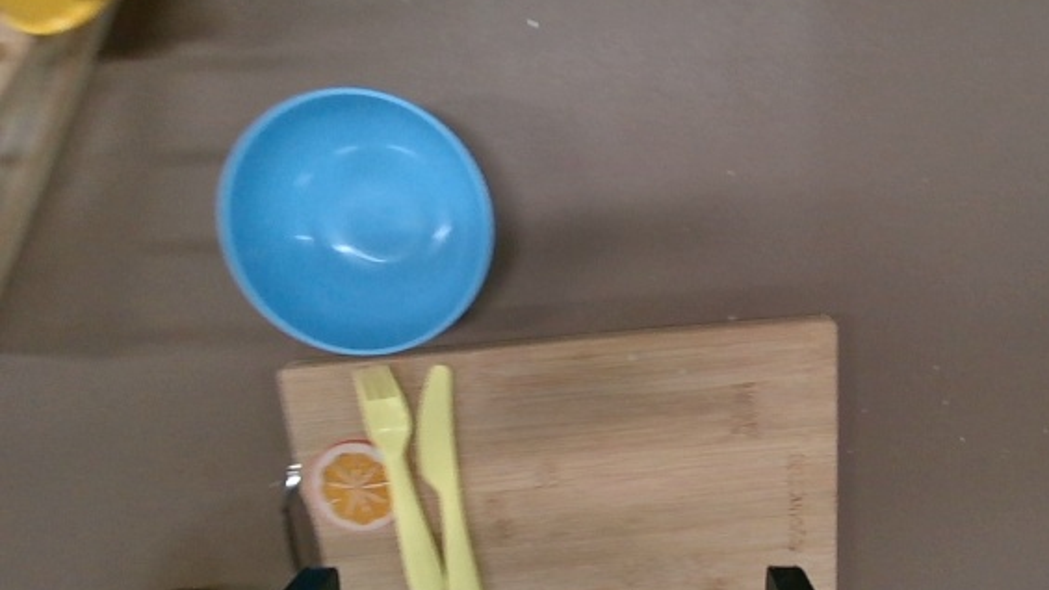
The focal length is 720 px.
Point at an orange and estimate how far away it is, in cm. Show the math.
Pixel: (348, 479)
Endpoints: (311, 492), (386, 481)
Apparent size = sqrt((386 - 311)^2 + (492 - 481)^2) = 76 px
Real size ≈ 4.7 cm
Depth = focal length * real size / apparent size = 720 * 4.7 / 76 = 44.5 cm
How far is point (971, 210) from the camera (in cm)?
42.6
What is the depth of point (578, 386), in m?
0.42
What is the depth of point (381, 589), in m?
0.45
